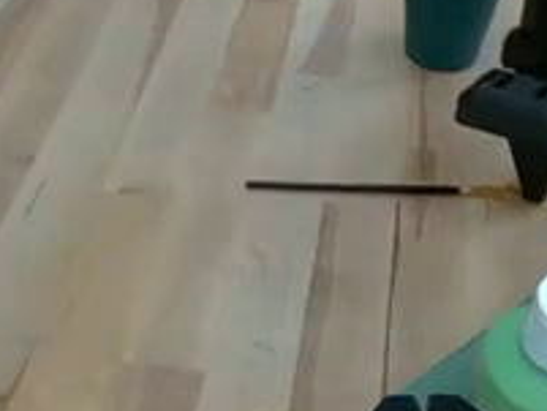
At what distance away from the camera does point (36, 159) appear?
0.553 meters

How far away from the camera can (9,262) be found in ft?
1.612

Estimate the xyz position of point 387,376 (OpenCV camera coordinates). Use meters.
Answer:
(0.058, 0.086, 0.437)

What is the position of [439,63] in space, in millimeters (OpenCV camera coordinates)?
(118, -99, 628)

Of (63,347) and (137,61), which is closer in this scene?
(63,347)

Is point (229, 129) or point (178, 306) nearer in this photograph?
point (178, 306)

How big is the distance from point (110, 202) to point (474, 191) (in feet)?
0.719

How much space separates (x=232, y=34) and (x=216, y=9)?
35 mm

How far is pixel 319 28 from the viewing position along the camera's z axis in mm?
672

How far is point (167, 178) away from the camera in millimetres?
544

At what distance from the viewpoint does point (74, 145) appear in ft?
1.853

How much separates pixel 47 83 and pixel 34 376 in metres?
0.243

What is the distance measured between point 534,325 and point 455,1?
369 millimetres

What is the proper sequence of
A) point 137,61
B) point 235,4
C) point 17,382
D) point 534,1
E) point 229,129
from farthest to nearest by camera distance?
point 235,4, point 137,61, point 229,129, point 534,1, point 17,382

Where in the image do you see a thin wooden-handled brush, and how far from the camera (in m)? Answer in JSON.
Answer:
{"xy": [355, 189], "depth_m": 0.541}

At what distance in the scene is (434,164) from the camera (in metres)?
0.561

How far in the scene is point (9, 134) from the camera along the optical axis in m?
0.570

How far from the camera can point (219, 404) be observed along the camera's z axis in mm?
425
